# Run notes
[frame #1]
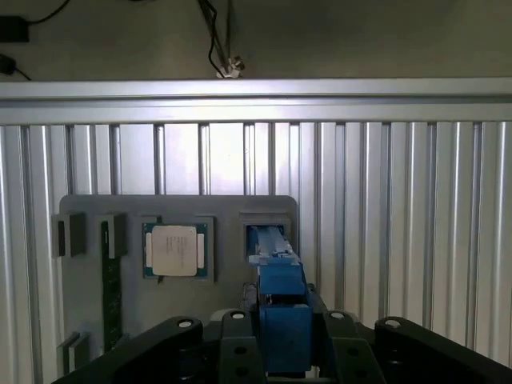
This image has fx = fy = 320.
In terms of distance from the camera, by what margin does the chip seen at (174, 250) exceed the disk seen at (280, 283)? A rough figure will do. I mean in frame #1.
around 135 millimetres

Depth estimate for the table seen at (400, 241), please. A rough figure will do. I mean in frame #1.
around 279 millimetres

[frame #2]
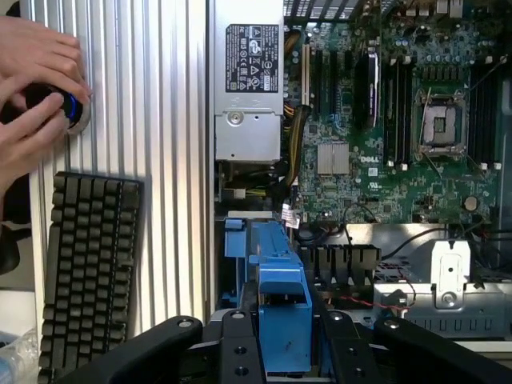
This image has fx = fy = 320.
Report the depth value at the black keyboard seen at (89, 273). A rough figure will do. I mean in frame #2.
around 444 millimetres

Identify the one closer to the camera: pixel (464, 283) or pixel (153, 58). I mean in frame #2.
pixel (464, 283)

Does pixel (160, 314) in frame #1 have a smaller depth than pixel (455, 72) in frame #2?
yes

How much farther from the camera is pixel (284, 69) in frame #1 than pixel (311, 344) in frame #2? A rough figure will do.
959 millimetres

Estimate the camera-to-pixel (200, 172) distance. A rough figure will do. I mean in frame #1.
around 277 millimetres

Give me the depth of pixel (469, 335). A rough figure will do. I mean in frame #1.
around 283 millimetres

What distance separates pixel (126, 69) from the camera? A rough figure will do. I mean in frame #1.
around 1081 millimetres

